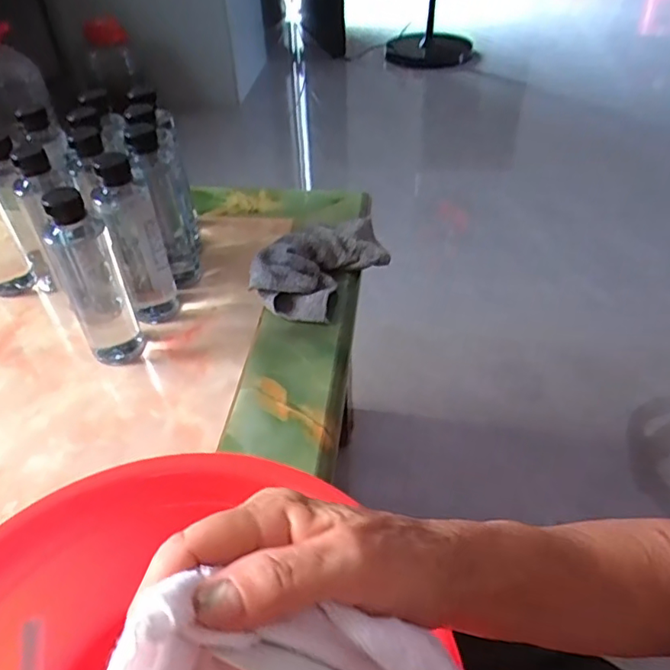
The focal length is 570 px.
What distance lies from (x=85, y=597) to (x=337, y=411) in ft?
0.88

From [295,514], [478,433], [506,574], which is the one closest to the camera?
[295,514]

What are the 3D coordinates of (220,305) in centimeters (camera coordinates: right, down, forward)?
(-13.1, -3.1, 64.9)

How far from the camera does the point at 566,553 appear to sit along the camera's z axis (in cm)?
26.4

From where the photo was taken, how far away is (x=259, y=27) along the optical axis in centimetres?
256.2

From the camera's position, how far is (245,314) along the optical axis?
2.097 ft

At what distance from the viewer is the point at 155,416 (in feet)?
1.75

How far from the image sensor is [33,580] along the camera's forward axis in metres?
0.34

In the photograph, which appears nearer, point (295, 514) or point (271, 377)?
point (295, 514)

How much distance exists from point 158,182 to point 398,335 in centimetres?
78.9

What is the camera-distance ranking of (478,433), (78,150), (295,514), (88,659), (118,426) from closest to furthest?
(295,514)
(88,659)
(118,426)
(78,150)
(478,433)

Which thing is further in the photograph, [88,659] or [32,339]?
[32,339]

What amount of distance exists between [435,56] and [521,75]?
372mm

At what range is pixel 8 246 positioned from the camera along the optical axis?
640mm

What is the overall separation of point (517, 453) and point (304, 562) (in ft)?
3.13

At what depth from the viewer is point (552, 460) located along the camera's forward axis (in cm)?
104.5

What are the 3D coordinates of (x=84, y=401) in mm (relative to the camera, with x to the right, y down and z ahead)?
(-246, 66, 547)

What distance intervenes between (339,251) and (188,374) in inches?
9.38

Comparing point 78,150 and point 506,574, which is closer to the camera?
point 506,574

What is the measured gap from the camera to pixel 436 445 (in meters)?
1.07

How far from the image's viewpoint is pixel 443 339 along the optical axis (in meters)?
1.33

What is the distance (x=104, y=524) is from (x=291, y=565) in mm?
237

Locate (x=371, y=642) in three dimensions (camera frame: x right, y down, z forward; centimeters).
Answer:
(1.2, 10.3, 18.0)
